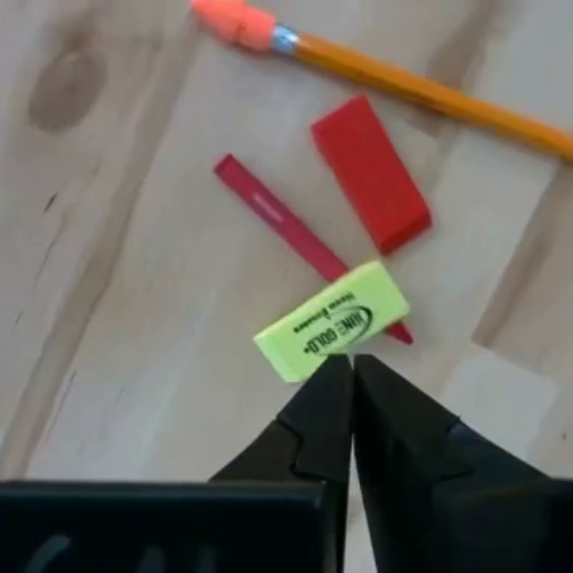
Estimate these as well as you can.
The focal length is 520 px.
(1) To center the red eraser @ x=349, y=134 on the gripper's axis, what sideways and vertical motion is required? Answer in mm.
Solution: It's 1 mm right and 46 mm up in the gripper's frame.
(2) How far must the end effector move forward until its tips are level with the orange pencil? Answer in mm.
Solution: Around 74 mm forward.
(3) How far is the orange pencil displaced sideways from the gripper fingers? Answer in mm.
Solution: Should be 31 mm left.
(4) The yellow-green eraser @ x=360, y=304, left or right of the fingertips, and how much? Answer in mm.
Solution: From here, 5 mm right.
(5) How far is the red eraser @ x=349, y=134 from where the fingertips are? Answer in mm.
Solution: 88 mm in a straight line.
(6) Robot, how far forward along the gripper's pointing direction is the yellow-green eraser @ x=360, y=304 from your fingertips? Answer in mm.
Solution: Looks like 58 mm.
